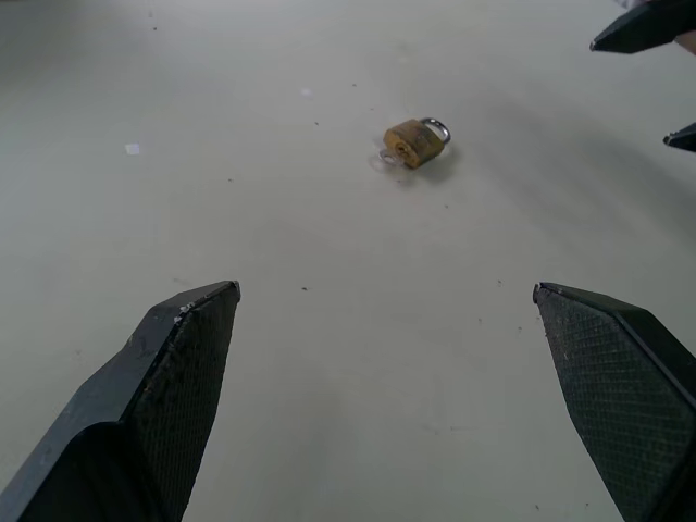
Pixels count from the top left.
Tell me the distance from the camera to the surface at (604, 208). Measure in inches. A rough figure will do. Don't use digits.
Ten inches
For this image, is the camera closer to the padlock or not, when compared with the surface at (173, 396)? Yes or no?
No
